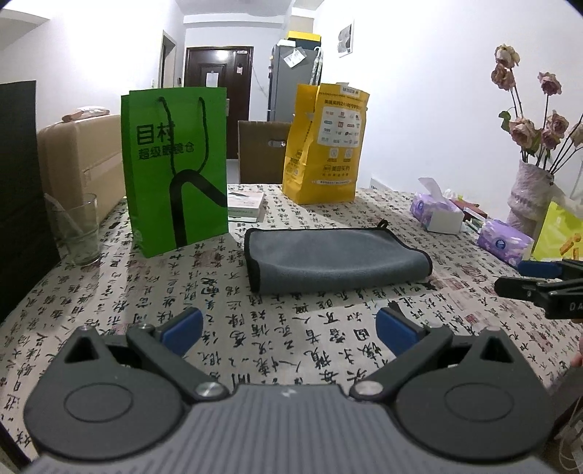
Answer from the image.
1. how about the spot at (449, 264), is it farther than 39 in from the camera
no
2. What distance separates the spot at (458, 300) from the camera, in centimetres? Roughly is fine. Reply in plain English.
Relative to the camera, the spot at (458, 300) sits at a depth of 37 cm.
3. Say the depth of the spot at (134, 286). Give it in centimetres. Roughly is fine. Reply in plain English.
The range from the camera to the spot at (134, 286) is 34 cm.
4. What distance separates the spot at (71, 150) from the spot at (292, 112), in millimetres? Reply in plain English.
The estimated distance from the spot at (292, 112) to the spot at (71, 150) is 2965 mm.
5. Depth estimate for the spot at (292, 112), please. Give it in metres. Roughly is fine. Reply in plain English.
The spot at (292, 112) appears at a camera distance of 2.94 m.
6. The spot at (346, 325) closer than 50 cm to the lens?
yes
